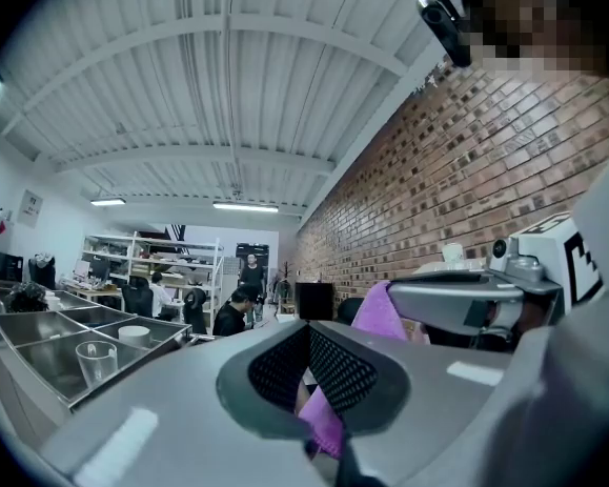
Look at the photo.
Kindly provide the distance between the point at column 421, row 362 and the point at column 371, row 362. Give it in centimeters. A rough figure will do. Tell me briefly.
Around 2 cm, point to point.

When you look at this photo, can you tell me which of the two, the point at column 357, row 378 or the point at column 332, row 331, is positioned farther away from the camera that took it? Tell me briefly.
The point at column 332, row 331 sits farther back.

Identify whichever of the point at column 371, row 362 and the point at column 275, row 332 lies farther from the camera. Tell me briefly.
That would be the point at column 275, row 332.

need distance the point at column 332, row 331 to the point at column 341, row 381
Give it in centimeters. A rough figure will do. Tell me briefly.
Close to 3 cm.

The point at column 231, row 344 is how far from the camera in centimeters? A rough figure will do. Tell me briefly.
7 cm, roughly.

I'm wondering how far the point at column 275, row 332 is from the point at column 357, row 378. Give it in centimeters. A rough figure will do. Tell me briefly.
Approximately 5 cm.

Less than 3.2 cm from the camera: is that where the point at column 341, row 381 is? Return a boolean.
false

